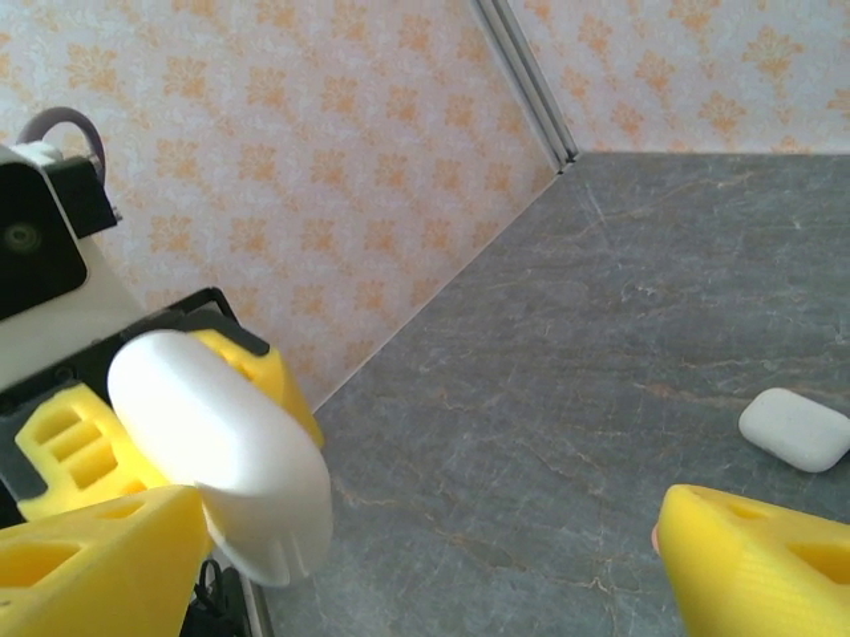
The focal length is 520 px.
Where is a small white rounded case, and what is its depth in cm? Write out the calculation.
Position in the image: (794, 427)
Edges: (782, 459), (809, 400)
Size in pixels = √((809 - 782)² + (459 - 400)²) = 65 px
Physical size ≈ 4.3 cm
Depth = focal length × physical size / size in pixels = 520 × 4.3 / 65 = 34.4 cm
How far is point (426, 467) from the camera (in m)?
0.52
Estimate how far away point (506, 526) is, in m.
0.42
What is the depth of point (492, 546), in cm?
41.5
